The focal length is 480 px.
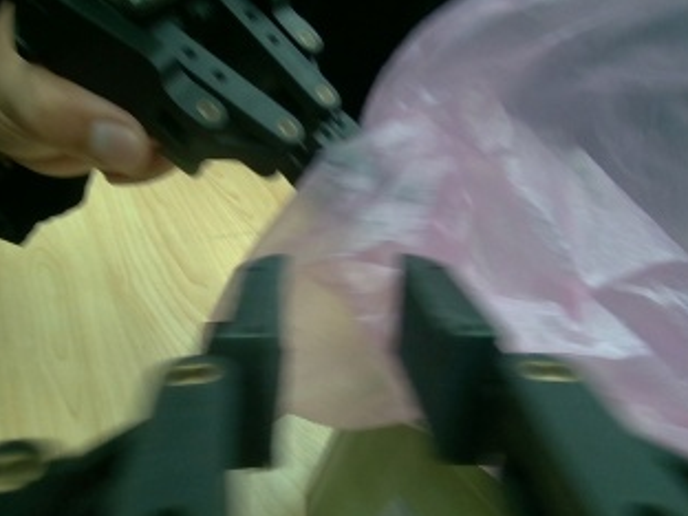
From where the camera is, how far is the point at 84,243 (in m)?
0.416

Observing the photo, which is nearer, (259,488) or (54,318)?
(259,488)

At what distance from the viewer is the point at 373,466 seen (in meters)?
0.231

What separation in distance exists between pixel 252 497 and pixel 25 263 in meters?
0.264

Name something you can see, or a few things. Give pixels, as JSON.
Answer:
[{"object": "pink plastic bag", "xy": [552, 217]}]

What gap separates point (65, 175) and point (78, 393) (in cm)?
17.9

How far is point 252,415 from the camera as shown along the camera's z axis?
0.076m

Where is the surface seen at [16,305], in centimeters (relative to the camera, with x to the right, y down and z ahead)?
(-24.9, 3.6, 34.2)

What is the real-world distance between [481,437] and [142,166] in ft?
0.394

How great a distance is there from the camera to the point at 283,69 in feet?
0.475

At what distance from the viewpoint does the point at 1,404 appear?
28.4 cm

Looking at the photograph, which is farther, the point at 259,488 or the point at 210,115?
the point at 259,488

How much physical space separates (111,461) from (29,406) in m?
0.297

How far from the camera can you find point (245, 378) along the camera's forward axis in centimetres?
7.4

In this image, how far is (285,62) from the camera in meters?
0.145

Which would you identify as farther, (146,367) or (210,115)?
(146,367)

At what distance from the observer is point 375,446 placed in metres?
0.230

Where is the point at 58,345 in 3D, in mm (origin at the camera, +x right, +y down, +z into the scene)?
(-209, 64, 331)
